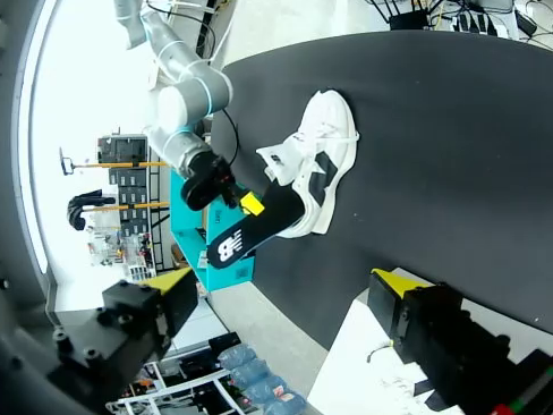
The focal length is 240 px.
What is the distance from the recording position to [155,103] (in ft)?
8.792

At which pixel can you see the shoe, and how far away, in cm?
(317,150), 39.5 cm

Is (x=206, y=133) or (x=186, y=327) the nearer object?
(x=206, y=133)

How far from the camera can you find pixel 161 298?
0.073m

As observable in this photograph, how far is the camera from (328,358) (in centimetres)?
32.1

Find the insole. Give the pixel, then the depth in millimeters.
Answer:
[245,237], 403 millimeters

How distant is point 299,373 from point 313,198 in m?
2.175

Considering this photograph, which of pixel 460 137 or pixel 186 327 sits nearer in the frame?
pixel 460 137

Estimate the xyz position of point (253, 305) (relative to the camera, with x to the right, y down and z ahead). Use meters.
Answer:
(-0.241, 1.021, 2.329)

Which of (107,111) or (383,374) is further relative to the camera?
(107,111)

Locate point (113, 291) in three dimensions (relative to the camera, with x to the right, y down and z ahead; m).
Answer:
(-0.056, 0.031, 0.065)

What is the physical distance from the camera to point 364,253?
419mm

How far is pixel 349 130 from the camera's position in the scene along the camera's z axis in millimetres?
385

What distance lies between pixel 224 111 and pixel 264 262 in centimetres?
52.1

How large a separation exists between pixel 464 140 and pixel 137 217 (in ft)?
10.226

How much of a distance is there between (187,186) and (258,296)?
6.579 feet

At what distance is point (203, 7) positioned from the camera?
244.0 cm

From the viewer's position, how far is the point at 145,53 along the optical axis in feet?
7.516

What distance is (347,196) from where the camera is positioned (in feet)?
1.431
